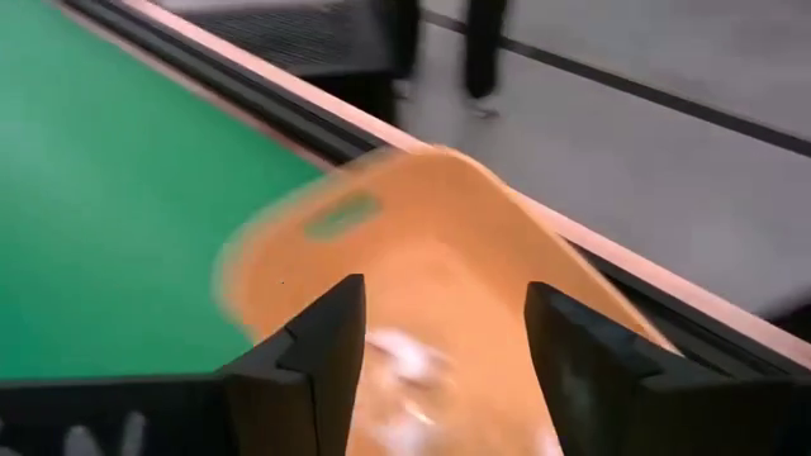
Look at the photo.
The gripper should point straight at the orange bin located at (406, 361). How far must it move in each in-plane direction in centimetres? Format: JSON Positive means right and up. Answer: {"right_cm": -1.2, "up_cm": -5.8}
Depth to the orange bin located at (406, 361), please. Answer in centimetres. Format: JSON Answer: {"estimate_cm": 17.4}
